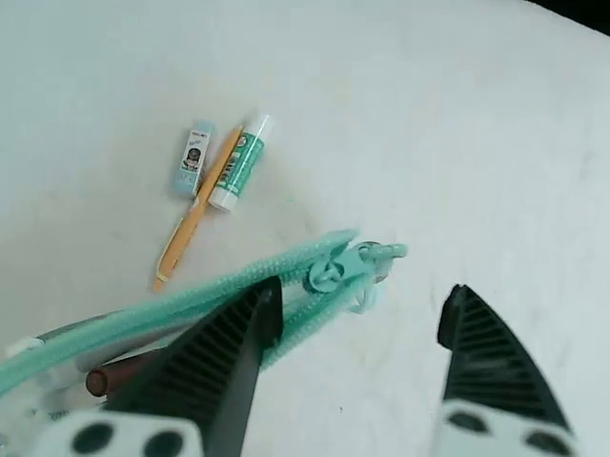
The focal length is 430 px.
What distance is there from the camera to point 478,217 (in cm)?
32.8

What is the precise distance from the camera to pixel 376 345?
0.314 metres

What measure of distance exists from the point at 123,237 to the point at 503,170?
0.291 meters

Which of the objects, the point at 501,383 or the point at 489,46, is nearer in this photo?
the point at 501,383

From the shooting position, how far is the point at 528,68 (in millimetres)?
348

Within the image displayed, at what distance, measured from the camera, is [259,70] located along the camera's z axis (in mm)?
335

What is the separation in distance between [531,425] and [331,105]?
11.49 inches

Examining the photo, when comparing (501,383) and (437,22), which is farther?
(437,22)

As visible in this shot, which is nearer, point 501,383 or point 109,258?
point 501,383

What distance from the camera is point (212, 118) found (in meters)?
0.327

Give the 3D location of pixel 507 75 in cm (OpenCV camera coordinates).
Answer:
(15.4, -12.3, 34.6)

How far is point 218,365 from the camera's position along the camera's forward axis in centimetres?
9.4

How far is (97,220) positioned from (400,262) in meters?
0.226

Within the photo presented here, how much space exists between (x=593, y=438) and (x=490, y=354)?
295mm

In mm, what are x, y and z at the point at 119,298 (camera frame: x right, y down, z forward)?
(-139, 50, 307)

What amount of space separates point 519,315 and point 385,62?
0.220 m

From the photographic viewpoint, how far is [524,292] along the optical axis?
32.3 cm

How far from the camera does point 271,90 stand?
33.3 cm

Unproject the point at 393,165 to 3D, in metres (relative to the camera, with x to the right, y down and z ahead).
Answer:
(0.060, -0.049, 0.330)

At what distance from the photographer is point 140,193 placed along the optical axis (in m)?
0.318

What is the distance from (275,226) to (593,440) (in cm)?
27.5
